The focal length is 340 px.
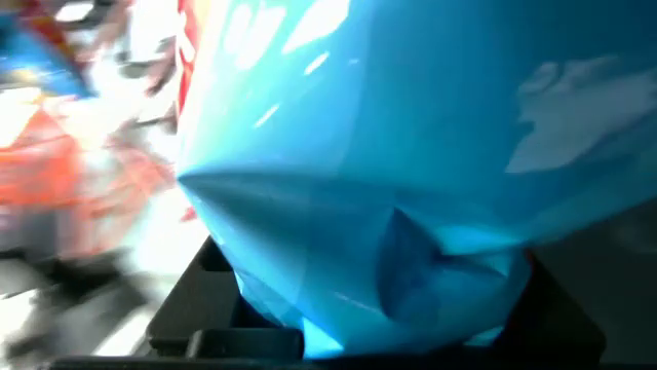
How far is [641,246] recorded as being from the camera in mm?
167

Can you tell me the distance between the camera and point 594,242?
17.9 centimetres
